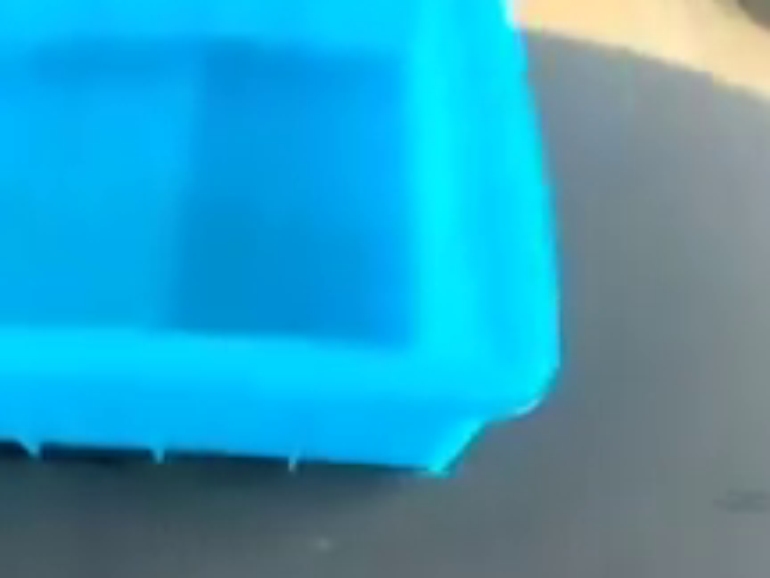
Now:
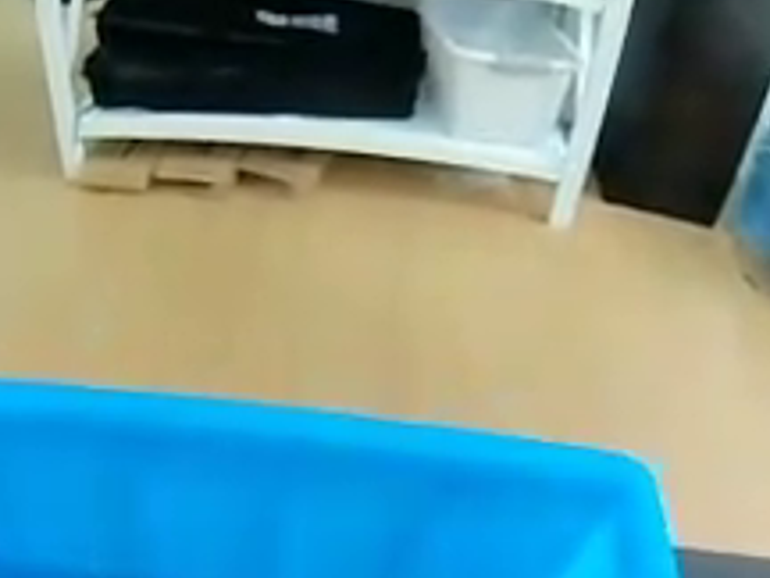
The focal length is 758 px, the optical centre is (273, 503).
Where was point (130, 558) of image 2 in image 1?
[83, 26]
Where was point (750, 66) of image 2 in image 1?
out of view
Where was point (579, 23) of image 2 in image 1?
out of view
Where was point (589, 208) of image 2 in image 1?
out of view
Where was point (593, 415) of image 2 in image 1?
hidden
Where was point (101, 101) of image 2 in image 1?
out of view
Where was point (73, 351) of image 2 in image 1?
hidden
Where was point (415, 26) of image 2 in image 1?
out of view
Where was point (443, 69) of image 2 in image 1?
out of view
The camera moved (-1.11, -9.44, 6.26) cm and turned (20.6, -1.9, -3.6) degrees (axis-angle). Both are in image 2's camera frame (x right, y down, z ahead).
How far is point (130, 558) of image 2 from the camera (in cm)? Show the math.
Match in image 1: (83, 26)
Lens distortion: too large to triangulate
Estimated depth ~ 19.8 cm
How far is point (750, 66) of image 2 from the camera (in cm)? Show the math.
Match in image 1: out of view, so can't triangulate
Estimated depth ~ 116.6 cm
